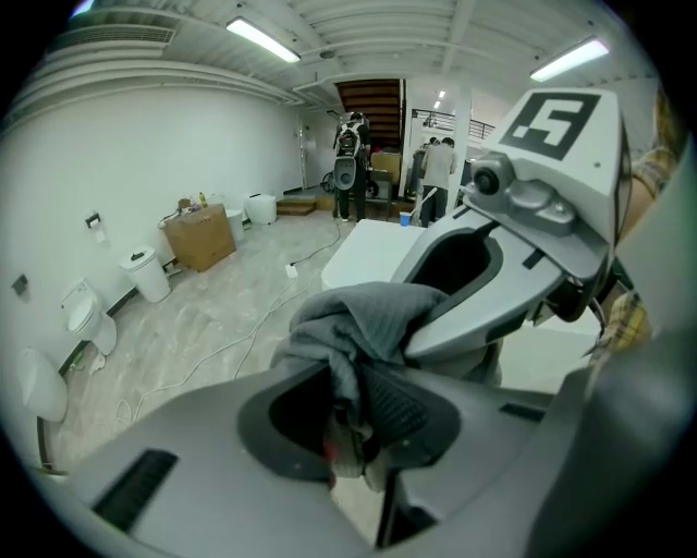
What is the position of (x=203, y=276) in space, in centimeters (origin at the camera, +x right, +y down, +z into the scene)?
(-158.5, -2.5, 147.6)

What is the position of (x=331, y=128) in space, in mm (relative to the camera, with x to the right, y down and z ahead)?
(-440, -4435, 3816)

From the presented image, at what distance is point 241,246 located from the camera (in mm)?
2002

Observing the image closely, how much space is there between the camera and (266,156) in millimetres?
2703

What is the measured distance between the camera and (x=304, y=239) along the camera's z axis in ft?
7.054

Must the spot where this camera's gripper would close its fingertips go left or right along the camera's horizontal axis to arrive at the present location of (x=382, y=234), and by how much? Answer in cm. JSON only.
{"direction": "right", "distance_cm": 19.2}

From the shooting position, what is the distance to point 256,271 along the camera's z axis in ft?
5.048

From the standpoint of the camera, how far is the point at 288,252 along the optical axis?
185.8cm

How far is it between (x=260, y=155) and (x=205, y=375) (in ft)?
11.929

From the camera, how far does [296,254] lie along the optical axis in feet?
5.932

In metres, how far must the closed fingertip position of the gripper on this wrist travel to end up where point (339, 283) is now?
0.421

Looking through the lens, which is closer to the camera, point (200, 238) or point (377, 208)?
point (200, 238)

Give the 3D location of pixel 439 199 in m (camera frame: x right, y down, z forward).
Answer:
(1.430, -1.213, 2.192)

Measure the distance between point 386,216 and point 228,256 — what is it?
251.8 centimetres

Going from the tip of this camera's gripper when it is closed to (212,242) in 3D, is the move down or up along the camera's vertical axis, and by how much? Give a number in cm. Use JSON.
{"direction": "up", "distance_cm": 46.9}

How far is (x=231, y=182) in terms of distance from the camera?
2.190 m

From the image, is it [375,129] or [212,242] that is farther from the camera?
[375,129]

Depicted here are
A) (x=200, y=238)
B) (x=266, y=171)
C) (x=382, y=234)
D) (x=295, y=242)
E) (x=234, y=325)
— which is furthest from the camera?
(x=266, y=171)

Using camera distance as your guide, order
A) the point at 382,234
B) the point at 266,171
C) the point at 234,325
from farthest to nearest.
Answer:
the point at 266,171 > the point at 234,325 > the point at 382,234

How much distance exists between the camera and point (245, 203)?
8.402 ft

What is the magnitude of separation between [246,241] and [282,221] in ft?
2.861

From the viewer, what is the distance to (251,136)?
219.0 centimetres

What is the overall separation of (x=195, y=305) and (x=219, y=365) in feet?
2.405

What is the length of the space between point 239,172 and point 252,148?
58.1 centimetres

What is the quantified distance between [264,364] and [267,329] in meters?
0.251

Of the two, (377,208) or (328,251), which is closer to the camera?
(328,251)

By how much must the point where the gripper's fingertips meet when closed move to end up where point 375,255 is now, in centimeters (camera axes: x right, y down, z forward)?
(11.3, -15.1, 57.5)
